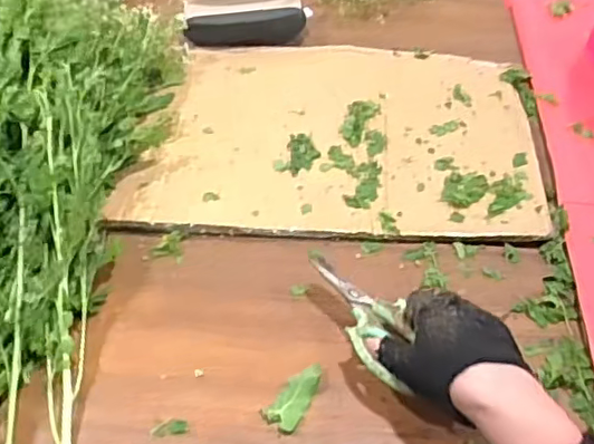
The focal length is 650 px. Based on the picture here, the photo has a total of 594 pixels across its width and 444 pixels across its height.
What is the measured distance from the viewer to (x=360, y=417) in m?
0.527

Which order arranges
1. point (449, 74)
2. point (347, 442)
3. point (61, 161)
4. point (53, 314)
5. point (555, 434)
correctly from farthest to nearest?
point (449, 74)
point (61, 161)
point (53, 314)
point (347, 442)
point (555, 434)

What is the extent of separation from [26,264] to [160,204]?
0.483 feet

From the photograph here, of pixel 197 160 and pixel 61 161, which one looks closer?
pixel 61 161

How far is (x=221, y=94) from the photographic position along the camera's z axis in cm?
82.2

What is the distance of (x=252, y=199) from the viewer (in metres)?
0.687

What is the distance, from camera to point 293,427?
52.0cm

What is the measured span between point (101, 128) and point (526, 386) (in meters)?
0.514

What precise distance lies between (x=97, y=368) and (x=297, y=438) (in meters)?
0.188

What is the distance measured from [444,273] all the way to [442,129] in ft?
0.672

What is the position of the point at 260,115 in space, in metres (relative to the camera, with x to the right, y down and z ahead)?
(-0.043, -0.128, 0.795)

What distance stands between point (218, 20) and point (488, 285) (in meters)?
0.497

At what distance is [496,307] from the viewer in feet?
1.987

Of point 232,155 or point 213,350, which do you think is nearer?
point 213,350

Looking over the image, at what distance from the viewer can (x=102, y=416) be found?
1.760 feet

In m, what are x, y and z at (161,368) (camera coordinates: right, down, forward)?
(-0.117, 0.128, 0.568)

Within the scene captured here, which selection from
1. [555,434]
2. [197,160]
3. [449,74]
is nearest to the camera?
[555,434]

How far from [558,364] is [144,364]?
362 mm

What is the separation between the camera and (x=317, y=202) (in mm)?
685

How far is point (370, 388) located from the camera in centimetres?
54.2

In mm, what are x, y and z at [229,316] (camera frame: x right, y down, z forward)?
(-62, 87, 601)

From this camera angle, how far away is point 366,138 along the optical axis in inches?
29.72
